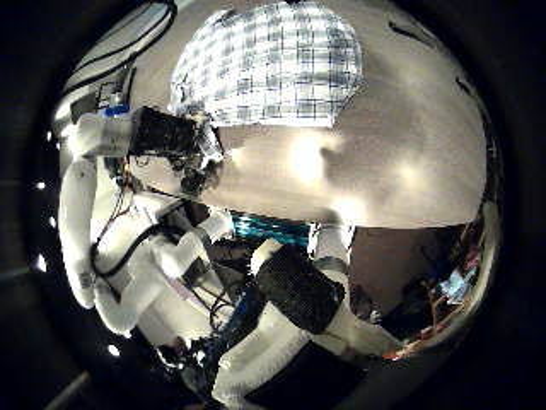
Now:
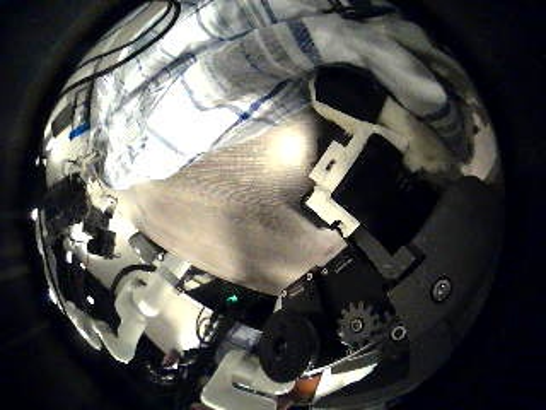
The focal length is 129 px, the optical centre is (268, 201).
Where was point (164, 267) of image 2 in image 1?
[200, 226]
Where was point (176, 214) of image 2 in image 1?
[256, 139]
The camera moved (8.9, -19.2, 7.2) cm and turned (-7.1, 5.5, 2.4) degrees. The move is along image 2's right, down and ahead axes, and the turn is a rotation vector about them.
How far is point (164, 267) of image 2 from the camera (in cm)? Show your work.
Same point in image 1: (200, 226)
Lens distortion: too large to triangulate
Estimated depth ≈ 36.5 cm
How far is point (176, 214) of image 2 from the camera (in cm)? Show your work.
Same point in image 1: (256, 139)
Lens distortion: too large to triangulate
Estimated depth ≈ 18.1 cm
